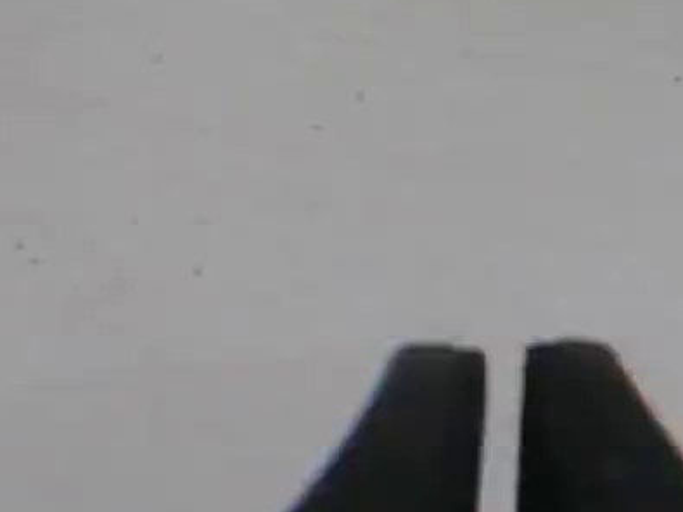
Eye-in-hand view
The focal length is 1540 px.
point-to-point distance the surface at <26, 49>–the surface at <510, 384>:
8.7cm
point-to-point distance the surface at <109, 486>–the surface at <445, 47>:
7.9cm
point-to-point distance the surface at <213, 220>–the surface at <146, 180>:
1.2cm
